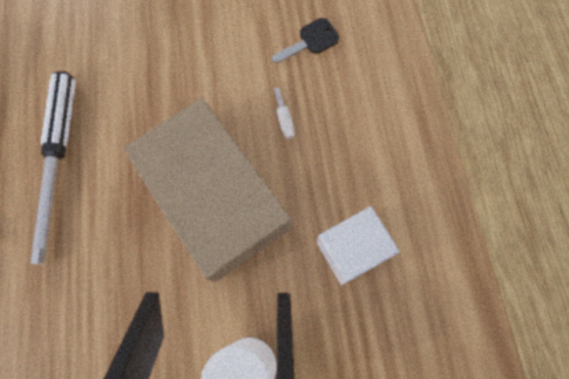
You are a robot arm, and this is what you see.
Query: Estimate how far from the lens the screwdriver is.
(A) 15.5 cm (B) 28.5 cm
Result: B
Query: distance from camera to the key seen at (311, 40)?
(A) 13.3 cm (B) 31.1 cm (C) 20.3 cm
Result: B
Query: If we only count the gripper's forward direction, how far is the cylinder from the fingertips?
(A) 2.7 cm (B) 4.7 cm
Result: A
Query: Is the screwdriver leftwards compared to the claw?
(A) Yes (B) No
Result: A
Query: To aim at the box seen at (208, 190), where should the TCP go, across and up or down?
(A) right: 2.2 cm, up: 0.4 cm (B) left: 2.2 cm, up: 0.4 cm
Result: B
Query: Is the block seen at (356, 245) on the gripper's line, within 5 cm?
(A) No (B) Yes
Result: A
Query: Up or down in the image to point at the cylinder?
(A) down (B) up
Result: A
